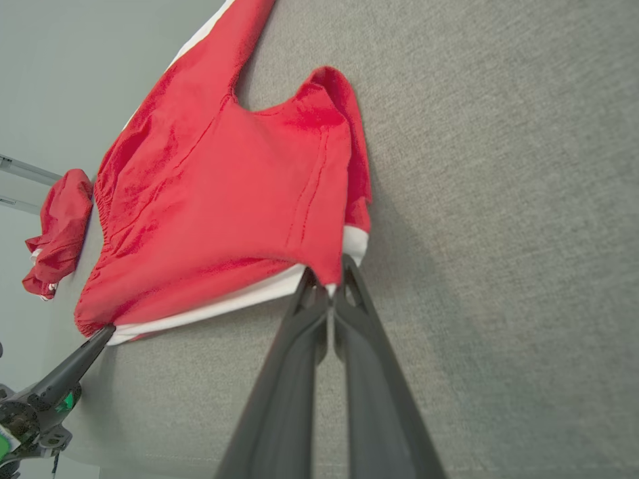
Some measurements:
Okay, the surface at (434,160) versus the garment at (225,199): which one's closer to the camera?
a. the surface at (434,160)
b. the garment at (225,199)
a. the surface at (434,160)
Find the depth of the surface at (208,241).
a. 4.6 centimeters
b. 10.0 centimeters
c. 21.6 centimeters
c. 21.6 centimeters
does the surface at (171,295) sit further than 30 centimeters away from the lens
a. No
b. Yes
a. No
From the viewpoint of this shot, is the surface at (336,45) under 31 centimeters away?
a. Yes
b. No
a. Yes
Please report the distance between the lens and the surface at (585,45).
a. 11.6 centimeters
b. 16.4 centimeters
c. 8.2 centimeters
a. 11.6 centimeters
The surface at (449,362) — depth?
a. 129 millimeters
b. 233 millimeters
a. 129 millimeters
